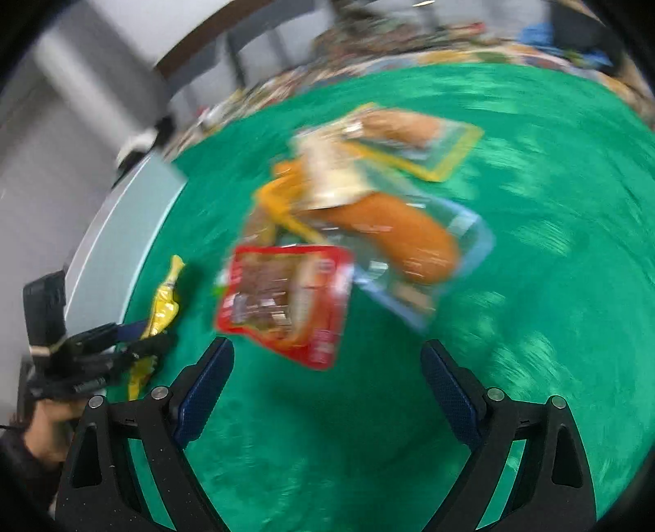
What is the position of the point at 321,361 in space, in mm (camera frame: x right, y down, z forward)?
(-1, 54, 144)

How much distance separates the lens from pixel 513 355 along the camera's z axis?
0.326ft

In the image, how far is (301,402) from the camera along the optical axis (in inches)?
5.36

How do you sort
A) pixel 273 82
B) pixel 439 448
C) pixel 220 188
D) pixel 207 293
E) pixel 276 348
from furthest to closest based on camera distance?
pixel 273 82 → pixel 220 188 → pixel 207 293 → pixel 276 348 → pixel 439 448

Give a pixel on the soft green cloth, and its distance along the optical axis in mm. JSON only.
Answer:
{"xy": [532, 287], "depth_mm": 109}

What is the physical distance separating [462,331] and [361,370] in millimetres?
60

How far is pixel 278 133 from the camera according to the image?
0.34 metres

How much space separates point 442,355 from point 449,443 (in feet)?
0.17

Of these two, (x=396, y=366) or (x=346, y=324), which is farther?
(x=346, y=324)

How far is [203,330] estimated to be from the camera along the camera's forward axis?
0.653ft

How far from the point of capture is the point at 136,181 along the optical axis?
0.31m

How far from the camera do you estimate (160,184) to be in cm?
35.7

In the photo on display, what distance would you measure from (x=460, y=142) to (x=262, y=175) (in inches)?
8.72

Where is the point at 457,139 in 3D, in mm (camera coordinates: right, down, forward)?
(121, -120, 183)

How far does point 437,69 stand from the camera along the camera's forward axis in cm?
27.8

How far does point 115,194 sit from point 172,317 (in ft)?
1.57

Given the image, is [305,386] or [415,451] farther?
[305,386]

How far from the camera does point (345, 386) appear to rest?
132 millimetres
